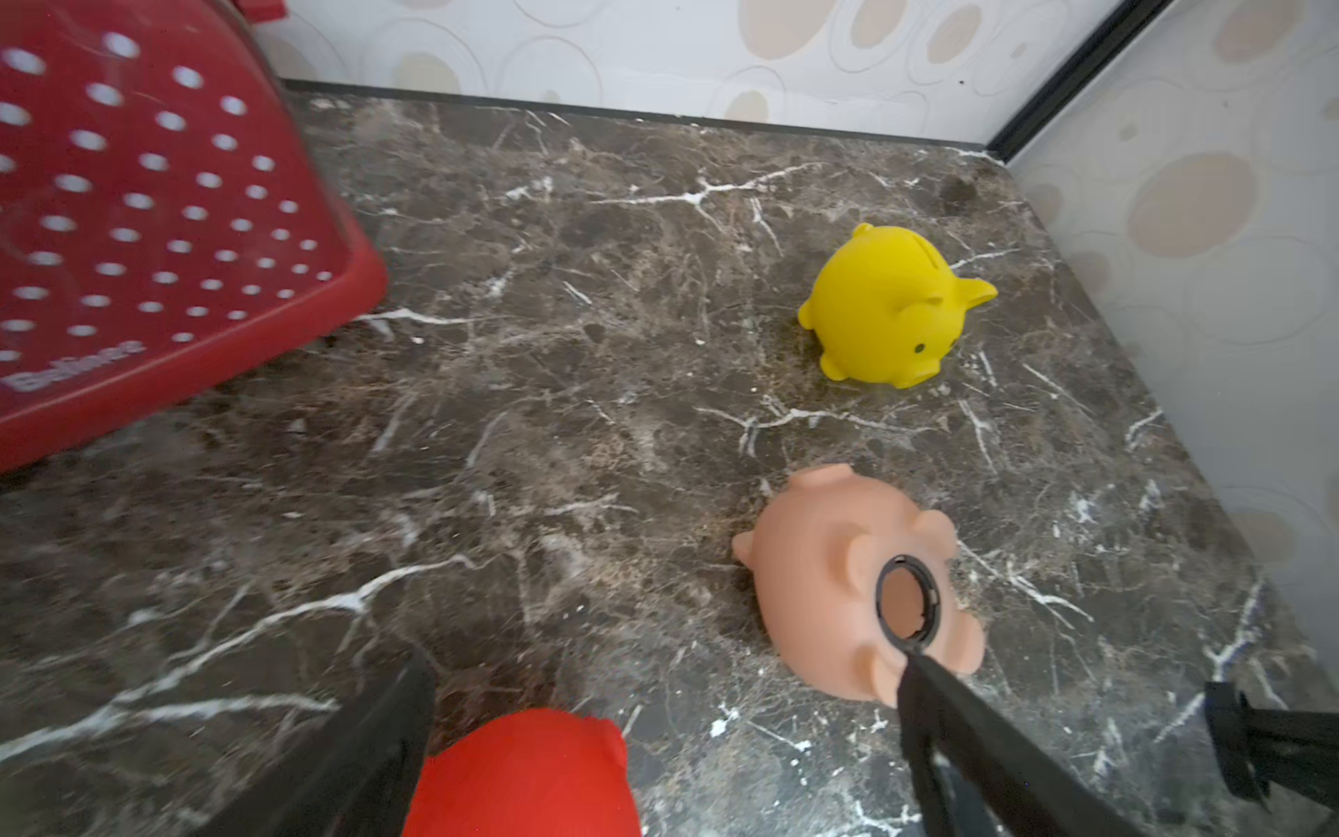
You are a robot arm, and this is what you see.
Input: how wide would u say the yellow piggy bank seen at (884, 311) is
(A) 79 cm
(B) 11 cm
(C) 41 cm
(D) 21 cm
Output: (B) 11 cm
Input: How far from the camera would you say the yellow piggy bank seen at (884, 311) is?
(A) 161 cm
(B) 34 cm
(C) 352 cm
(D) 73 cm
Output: (B) 34 cm
